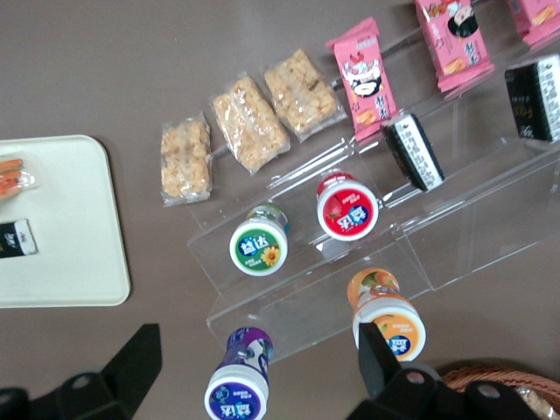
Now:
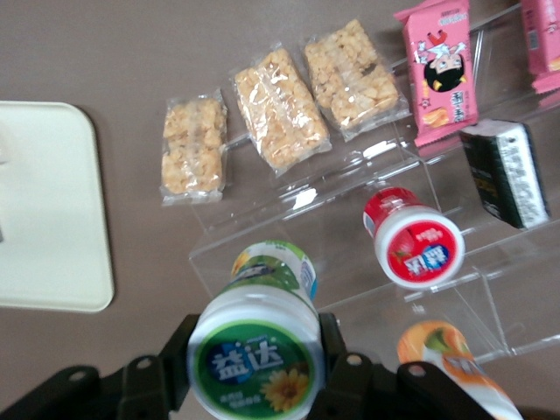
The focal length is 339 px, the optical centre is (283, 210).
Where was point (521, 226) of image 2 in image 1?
[425, 189]
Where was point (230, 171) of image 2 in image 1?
[216, 176]
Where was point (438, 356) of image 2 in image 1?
[368, 288]
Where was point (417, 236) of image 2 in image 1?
[343, 201]
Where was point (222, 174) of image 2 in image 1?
[209, 178]
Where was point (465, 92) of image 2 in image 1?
[385, 95]
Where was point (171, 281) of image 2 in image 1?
[177, 273]
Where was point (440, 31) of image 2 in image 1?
[358, 52]
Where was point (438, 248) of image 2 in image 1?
[360, 208]
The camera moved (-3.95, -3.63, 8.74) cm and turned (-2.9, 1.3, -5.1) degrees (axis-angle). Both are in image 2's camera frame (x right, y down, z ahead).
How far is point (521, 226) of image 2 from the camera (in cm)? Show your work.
In image 1: (425, 189)
Lens distortion: small
Corrected for the turn = (425, 189) rotated by (2.9, -1.3, 5.1) degrees = (419, 184)
Parallax in x = 419 - 521 = -102 px
Pixels from centre = 419 - 283 = 136 px
Depth = (focal length * move right - pixels from centre * move ahead) / parallax = (339 * (-3.95) - 136 * 8.74) / (-102) = (-1339.05 - 1188.64) / (-102) = -2527.69 / (-102) = 24.8 cm
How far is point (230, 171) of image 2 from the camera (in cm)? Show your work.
In image 1: (216, 176)
Lens distortion: small
Corrected for the turn = (216, 176) rotated by (2.9, -1.3, 5.1) degrees = (212, 152)
Parallax in y = 152 - 171 = -19 px
Pixels from centre = 152 - 210 = -58 px
Depth = (focal length * move down - pixels from centre * move ahead) / parallax = (339 * (-3.63) - (-58) * 8.74) / (-19) = (-1230.57 - (-506.92)) / (-19) = -723.65 / (-19) = 38.1 cm
